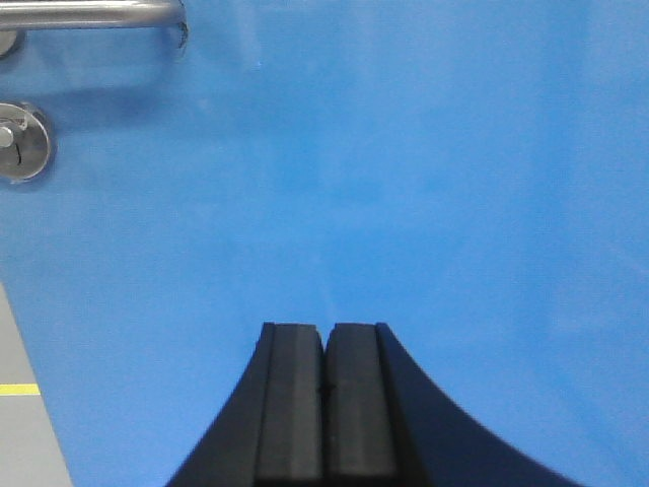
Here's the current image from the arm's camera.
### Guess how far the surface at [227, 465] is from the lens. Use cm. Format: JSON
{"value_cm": 7.3}

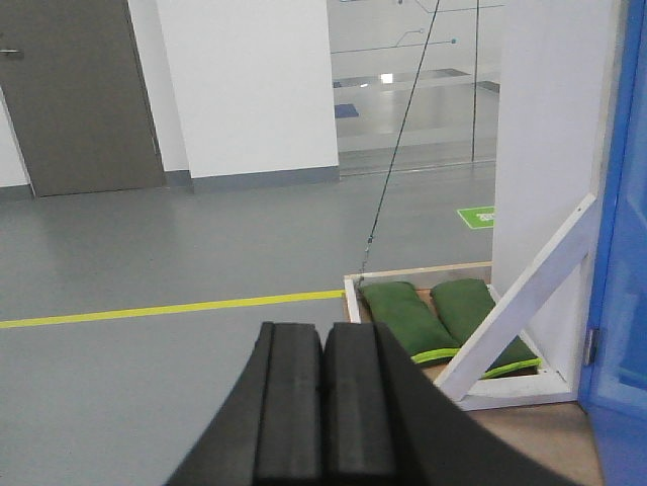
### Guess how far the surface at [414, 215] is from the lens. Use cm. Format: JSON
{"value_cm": 264.7}

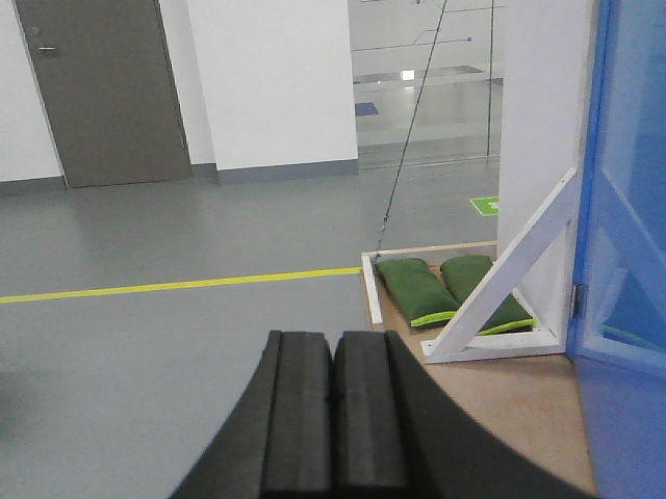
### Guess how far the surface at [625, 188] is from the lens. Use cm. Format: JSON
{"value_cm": 111.5}

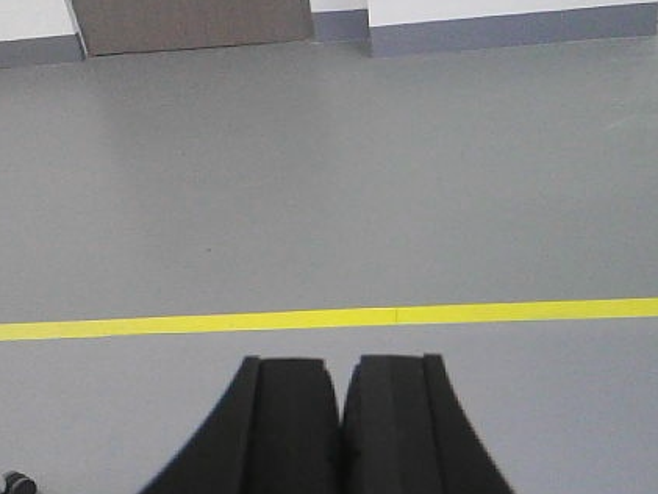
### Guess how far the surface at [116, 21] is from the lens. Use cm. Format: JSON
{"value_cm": 297.9}

